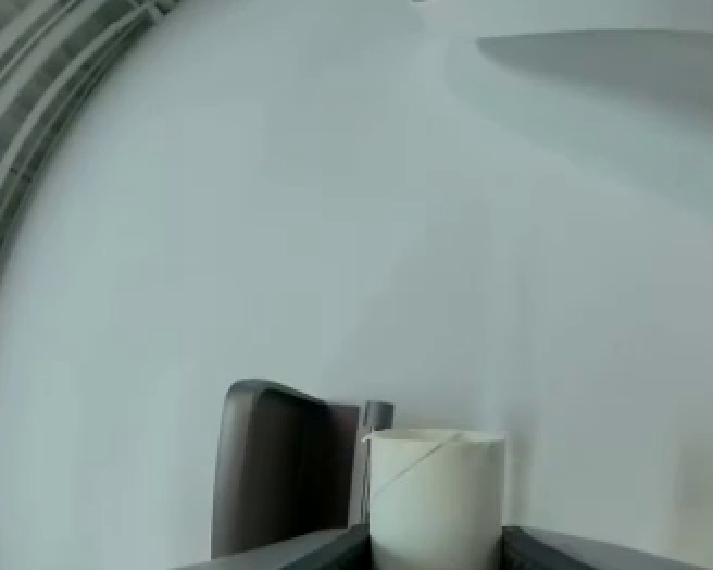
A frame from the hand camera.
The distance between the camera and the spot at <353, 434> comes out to 24.4 centimeters.
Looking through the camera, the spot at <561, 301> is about 22.4 centimeters away.
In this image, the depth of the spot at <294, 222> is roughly 36.3 centimeters.
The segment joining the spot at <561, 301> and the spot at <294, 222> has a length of 27.3 centimeters.
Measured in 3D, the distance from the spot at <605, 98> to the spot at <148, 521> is 68.1 centimeters.
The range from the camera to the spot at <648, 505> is 13.5 centimeters.
